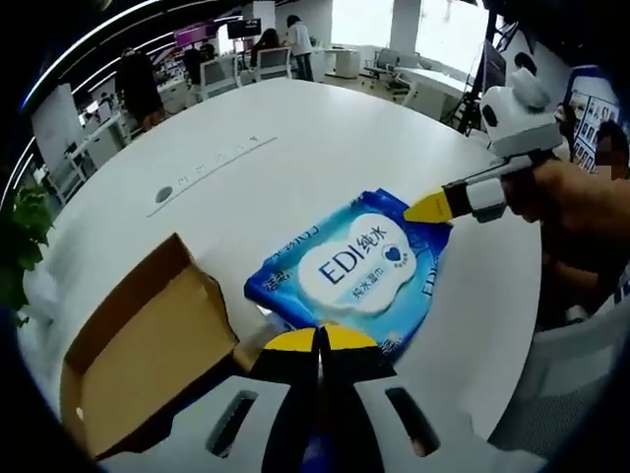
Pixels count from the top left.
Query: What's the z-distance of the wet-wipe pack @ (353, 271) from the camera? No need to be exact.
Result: Somewhere near 15 centimeters.
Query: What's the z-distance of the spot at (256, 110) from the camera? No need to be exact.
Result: Somewhere near 50 centimeters.
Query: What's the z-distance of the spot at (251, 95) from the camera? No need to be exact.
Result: Somewhere near 62 centimeters.
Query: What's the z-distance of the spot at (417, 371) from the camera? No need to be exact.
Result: Somewhere near 15 centimeters.
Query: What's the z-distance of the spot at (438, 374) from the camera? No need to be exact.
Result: Somewhere near 15 centimeters.
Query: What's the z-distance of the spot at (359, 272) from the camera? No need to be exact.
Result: Somewhere near 15 centimeters.
